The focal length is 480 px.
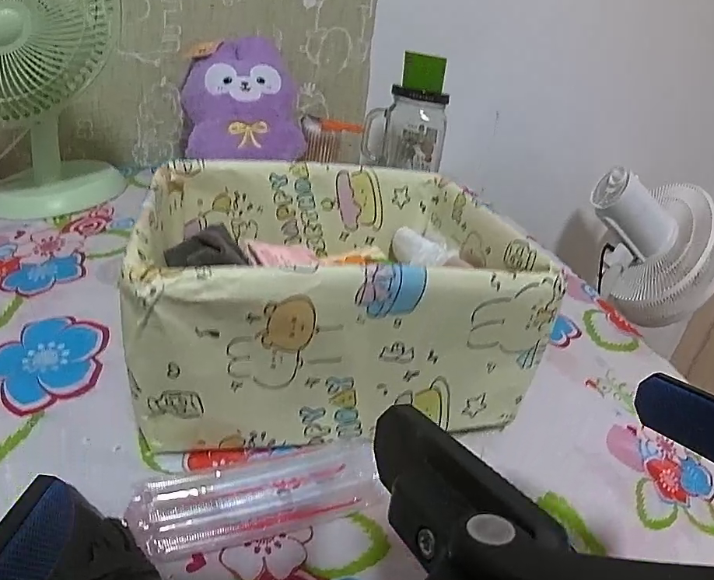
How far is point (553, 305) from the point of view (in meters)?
0.215

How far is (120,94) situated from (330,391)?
0.555 meters

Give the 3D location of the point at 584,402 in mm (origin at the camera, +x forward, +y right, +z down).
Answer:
(294, 157, 70)

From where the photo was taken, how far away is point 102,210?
0.454 meters

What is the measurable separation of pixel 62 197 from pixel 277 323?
1.314ft

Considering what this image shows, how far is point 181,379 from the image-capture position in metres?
0.173

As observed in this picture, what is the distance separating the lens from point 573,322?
392 millimetres

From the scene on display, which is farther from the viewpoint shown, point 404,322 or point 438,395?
point 438,395

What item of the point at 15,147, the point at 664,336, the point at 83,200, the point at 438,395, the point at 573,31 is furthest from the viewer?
the point at 664,336

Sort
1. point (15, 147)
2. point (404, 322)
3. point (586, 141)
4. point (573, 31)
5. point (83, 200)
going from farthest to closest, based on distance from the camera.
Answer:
point (586, 141), point (573, 31), point (15, 147), point (83, 200), point (404, 322)

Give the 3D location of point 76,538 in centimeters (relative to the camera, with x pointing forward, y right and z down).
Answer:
(12.9, -9.5, 8.6)

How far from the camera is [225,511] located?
0.537ft

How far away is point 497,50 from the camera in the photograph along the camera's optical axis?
67.8 centimetres

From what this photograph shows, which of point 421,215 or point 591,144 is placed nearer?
point 421,215

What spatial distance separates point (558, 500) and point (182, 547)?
0.185m

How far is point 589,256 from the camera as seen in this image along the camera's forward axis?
950 mm

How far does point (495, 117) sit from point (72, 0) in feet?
2.072

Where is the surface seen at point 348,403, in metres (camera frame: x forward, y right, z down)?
(0.208, -0.003, 0.050)

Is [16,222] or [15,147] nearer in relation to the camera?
[16,222]

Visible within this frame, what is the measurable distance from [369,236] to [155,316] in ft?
0.655

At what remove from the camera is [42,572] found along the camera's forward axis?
0.234ft

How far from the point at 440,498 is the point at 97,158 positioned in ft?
2.178

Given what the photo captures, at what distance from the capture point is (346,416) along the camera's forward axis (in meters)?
0.213
